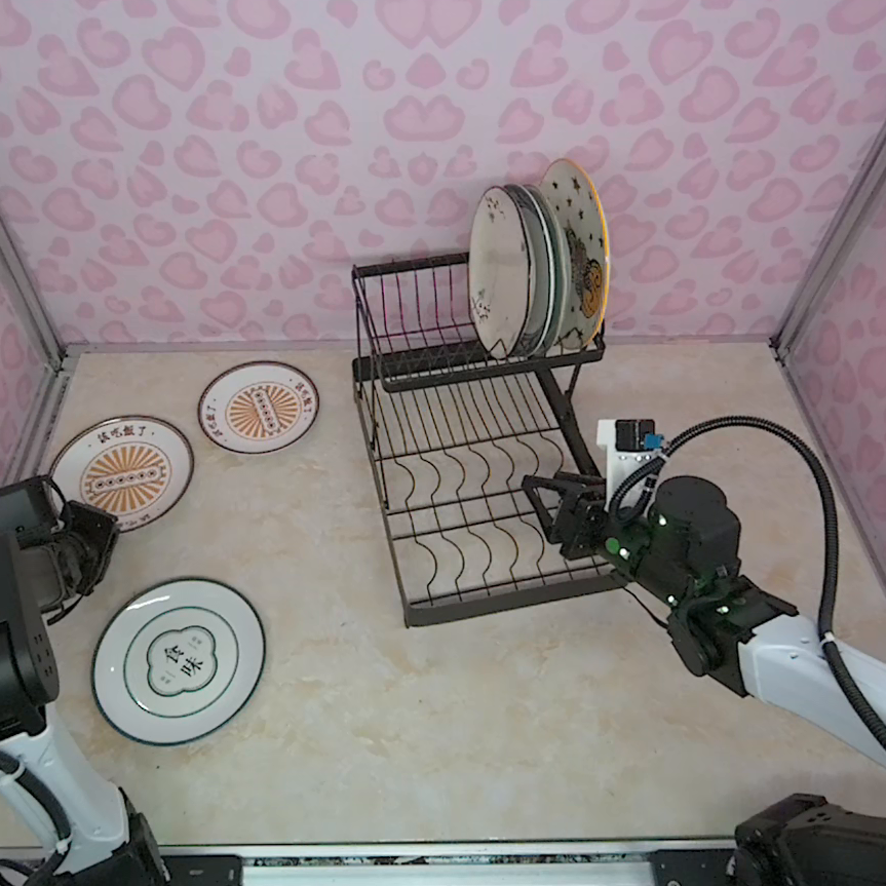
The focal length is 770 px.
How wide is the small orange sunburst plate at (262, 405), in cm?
18.0
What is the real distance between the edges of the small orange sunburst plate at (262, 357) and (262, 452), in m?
0.162
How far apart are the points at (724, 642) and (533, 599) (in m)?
0.326
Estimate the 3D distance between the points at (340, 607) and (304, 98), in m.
0.636
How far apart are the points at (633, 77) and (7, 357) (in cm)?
95.5
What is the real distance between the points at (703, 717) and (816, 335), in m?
0.654
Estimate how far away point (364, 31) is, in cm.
90.3
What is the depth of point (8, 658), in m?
0.499
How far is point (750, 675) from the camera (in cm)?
60.1
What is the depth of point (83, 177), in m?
1.035
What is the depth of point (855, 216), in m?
1.055
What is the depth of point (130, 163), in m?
1.024
